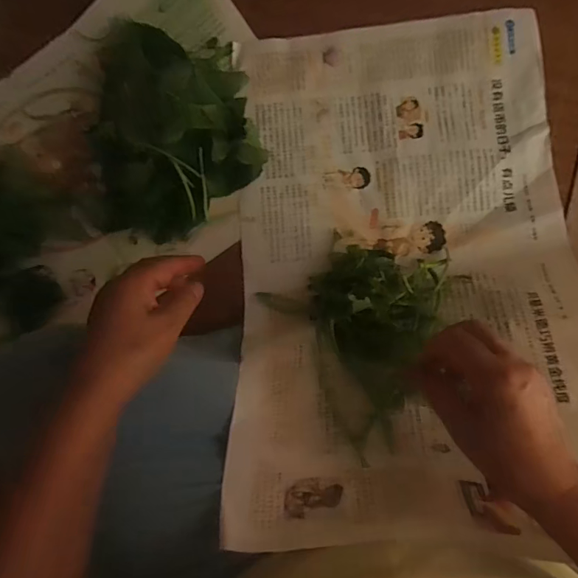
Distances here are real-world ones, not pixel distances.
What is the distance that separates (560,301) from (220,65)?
1.442 ft

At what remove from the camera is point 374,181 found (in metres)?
0.48

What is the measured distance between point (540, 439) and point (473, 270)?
0.704ft

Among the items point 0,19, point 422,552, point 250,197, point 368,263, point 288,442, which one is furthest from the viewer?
point 0,19

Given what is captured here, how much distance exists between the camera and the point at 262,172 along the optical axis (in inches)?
19.42

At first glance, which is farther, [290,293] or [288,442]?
[290,293]

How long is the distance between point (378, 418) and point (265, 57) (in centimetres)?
42.1

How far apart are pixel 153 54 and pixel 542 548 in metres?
0.60

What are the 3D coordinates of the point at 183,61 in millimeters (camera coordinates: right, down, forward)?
(-124, -266, 503)

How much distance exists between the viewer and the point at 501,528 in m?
0.31

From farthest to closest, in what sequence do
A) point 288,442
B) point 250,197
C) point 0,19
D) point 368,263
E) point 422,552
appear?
1. point 0,19
2. point 250,197
3. point 368,263
4. point 288,442
5. point 422,552

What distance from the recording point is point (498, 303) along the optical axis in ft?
1.35

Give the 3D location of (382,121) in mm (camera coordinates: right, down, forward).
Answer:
(106, -189, 486)

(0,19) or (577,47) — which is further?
(0,19)

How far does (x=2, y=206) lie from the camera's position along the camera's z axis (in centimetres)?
50.7

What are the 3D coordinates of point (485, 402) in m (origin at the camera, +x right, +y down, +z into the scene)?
(0.129, 0.075, 0.282)

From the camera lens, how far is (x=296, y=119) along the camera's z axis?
497 millimetres

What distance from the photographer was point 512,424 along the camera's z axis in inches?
10.80

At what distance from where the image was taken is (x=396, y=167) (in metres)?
0.48

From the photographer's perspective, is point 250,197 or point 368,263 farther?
point 250,197

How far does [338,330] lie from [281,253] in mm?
113

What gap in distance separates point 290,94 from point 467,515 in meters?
0.45

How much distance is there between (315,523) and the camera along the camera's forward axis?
0.33 meters
